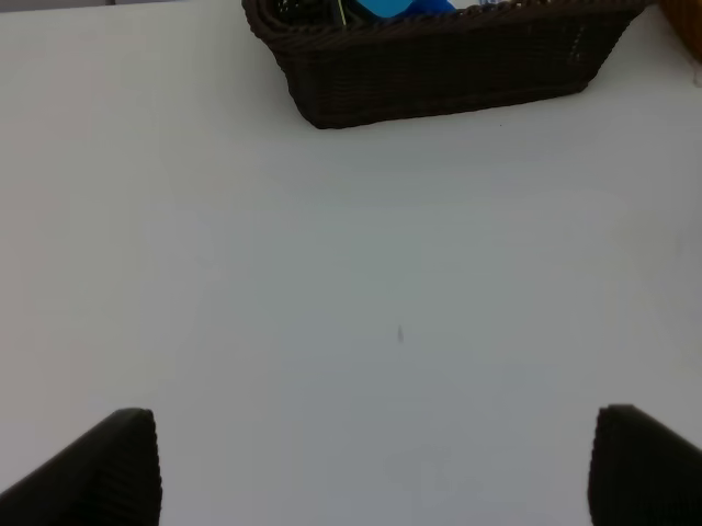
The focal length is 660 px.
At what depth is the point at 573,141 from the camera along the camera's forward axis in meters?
0.53

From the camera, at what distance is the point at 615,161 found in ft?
1.69

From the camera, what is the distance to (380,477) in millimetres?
374

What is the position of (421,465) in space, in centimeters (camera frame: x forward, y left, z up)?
(37.8, -3.7, -11.2)

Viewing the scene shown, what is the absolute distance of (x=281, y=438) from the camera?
0.39m

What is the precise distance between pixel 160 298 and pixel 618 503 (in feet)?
1.24

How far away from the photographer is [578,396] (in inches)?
15.83

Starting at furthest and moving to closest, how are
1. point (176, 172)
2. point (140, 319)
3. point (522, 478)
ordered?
1. point (176, 172)
2. point (140, 319)
3. point (522, 478)

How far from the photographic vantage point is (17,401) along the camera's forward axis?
40.5 cm

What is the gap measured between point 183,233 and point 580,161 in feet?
1.00

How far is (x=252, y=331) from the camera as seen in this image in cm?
43.0

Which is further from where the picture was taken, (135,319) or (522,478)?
(135,319)

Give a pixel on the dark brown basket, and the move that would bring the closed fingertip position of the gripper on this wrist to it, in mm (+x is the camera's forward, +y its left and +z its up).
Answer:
(439, 60), offset (359, -56, 179)

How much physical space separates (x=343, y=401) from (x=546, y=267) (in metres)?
0.17

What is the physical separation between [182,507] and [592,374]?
25.2 cm

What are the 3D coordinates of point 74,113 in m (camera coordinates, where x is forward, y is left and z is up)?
(0.552, 0.233, 0.127)

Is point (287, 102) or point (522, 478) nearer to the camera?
point (522, 478)

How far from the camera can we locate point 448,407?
39.8cm
